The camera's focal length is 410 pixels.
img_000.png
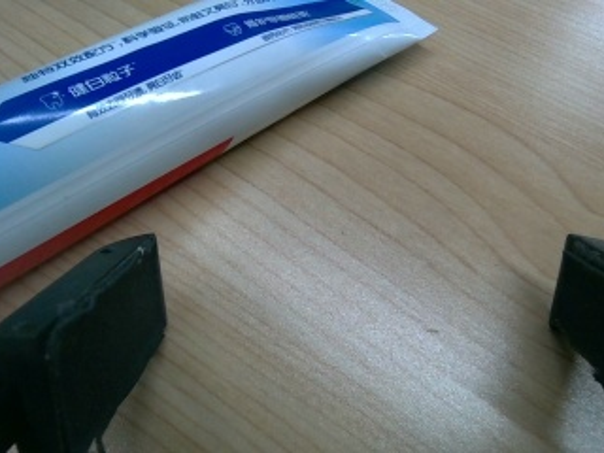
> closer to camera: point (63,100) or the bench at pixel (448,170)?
point (63,100)
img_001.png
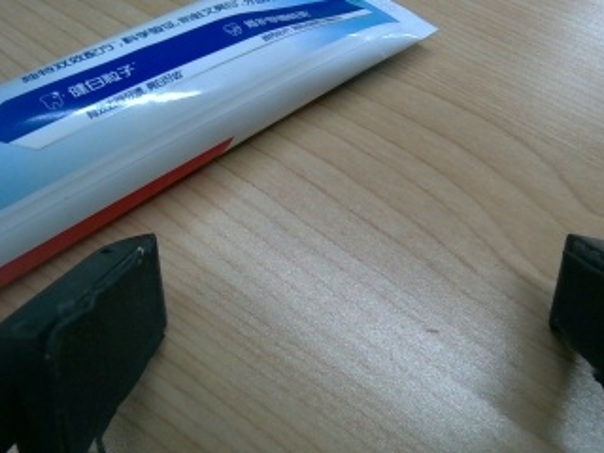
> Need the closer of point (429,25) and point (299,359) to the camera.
point (299,359)
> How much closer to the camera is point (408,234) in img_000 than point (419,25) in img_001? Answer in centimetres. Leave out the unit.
2.3
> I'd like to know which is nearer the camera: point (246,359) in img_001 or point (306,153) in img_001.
point (246,359) in img_001
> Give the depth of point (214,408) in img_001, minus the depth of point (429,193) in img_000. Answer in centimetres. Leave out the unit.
-2.1
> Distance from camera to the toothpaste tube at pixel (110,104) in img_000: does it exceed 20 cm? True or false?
False
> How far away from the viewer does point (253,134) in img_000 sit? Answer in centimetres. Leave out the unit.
12.4
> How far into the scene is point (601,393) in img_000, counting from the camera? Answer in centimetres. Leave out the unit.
8.8
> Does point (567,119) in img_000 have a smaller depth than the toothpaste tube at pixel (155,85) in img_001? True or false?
False
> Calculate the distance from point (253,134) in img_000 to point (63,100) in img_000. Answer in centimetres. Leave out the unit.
5.0
